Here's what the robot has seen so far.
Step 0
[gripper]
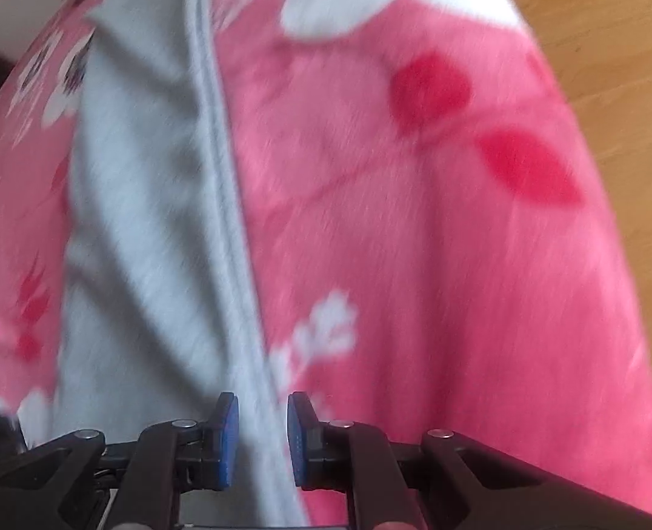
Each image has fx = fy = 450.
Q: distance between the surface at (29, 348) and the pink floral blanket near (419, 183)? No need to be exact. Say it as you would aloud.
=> forty-four centimetres
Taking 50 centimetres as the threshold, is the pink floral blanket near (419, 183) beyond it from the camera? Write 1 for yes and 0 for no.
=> 0
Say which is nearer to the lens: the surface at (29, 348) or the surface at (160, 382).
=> the surface at (160, 382)
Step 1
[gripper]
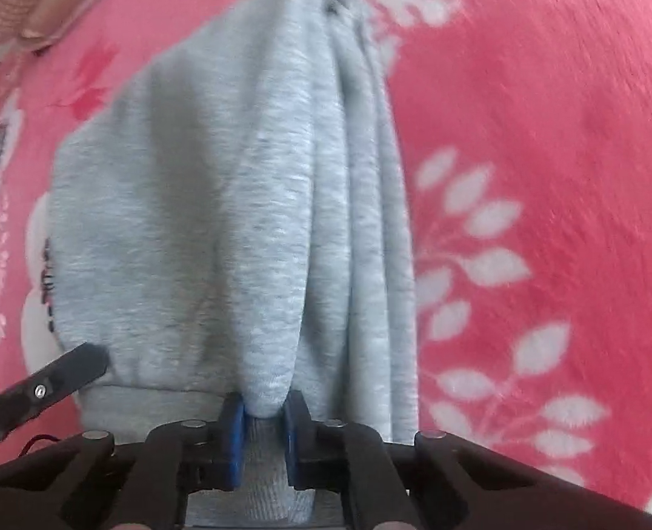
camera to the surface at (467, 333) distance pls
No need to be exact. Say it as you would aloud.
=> fourteen centimetres
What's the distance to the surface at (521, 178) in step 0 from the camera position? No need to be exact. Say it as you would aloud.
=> nineteen centimetres
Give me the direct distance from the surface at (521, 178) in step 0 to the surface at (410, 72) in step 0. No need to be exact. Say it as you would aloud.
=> nine centimetres
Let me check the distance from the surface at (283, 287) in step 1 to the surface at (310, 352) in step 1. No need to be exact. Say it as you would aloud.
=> four centimetres
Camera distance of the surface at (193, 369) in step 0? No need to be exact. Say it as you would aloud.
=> twenty-three centimetres
